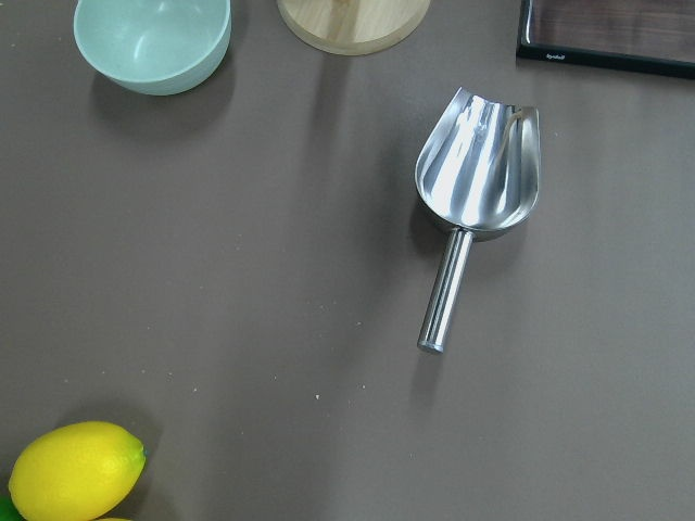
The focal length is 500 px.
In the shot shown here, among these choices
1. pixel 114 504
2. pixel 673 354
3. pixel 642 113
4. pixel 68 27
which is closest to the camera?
pixel 114 504

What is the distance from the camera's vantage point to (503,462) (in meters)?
0.38

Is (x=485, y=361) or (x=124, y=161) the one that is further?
(x=124, y=161)

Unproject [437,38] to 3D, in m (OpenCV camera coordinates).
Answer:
(0.083, -0.207, 0.470)

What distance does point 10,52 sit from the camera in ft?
1.60

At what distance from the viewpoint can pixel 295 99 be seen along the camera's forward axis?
461 mm

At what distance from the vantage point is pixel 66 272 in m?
0.43

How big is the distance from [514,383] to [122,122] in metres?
0.41

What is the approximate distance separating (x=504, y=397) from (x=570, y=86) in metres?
0.28

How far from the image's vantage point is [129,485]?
0.36 m

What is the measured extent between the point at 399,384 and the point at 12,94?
0.45 metres

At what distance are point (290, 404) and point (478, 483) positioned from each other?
15.4 centimetres

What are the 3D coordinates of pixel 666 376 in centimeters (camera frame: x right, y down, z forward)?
(24.6, 9.1, 38.8)

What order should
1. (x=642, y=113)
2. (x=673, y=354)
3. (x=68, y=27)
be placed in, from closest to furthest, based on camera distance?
(x=673, y=354)
(x=642, y=113)
(x=68, y=27)

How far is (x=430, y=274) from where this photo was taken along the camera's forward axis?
0.41 meters

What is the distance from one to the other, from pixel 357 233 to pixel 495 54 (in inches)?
8.42

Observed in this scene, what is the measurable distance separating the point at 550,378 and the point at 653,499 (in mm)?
110

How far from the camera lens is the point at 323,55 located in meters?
0.47

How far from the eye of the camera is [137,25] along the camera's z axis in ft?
1.55

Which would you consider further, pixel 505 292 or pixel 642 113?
pixel 642 113

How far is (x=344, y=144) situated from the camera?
1.468ft

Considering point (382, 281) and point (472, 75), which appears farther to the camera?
point (472, 75)

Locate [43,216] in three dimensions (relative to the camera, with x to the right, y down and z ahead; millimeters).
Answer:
(-269, -37, 443)
